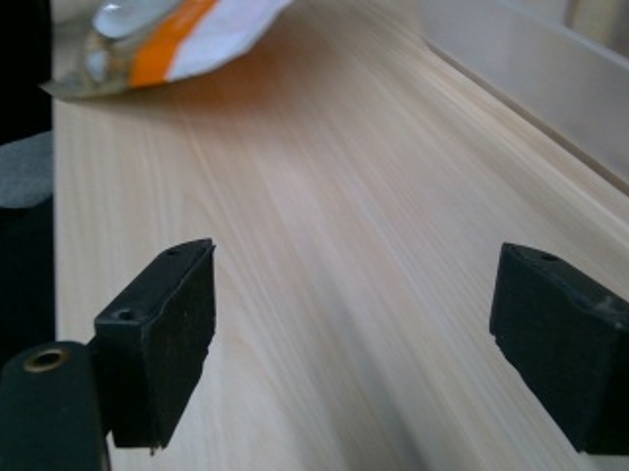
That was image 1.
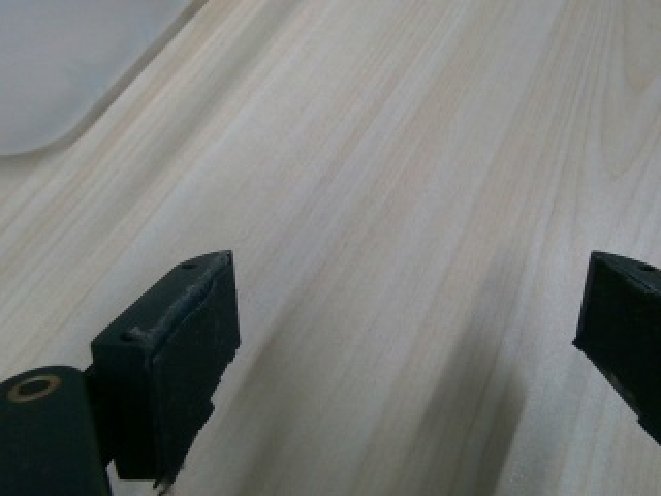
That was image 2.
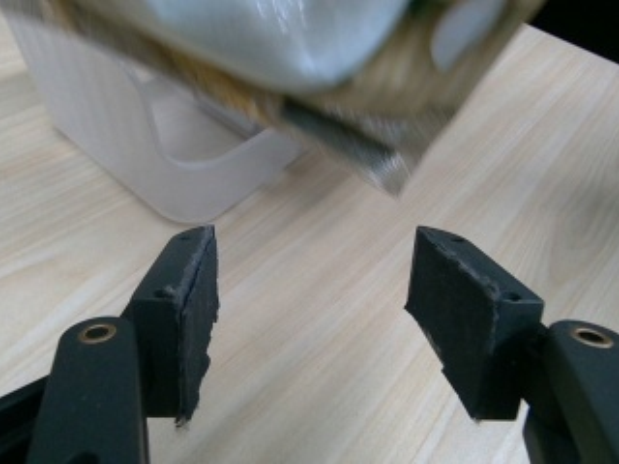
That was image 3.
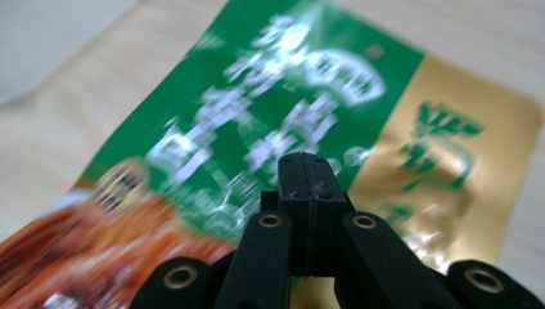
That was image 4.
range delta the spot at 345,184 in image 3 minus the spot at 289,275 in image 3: 5.1 cm
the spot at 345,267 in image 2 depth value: 12.9 cm
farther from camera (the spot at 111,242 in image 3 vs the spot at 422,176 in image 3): the spot at 422,176 in image 3
